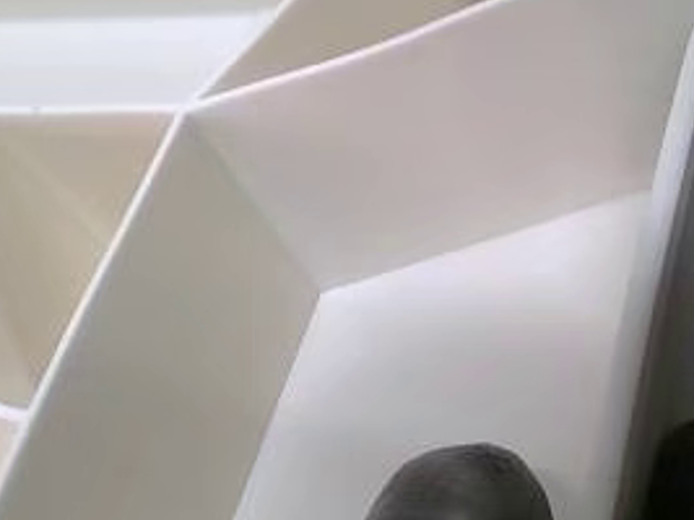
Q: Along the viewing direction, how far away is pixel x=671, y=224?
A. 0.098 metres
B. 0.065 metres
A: A.
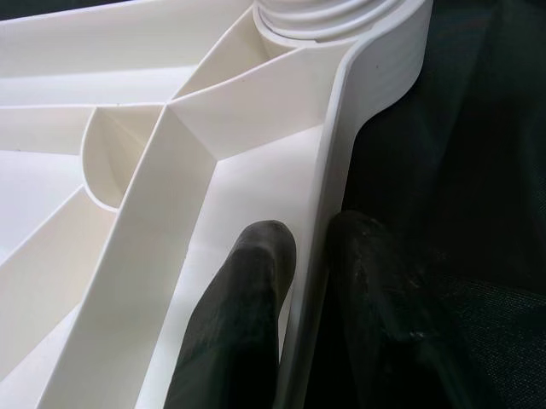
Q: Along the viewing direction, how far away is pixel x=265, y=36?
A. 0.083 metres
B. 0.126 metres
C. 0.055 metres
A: B.
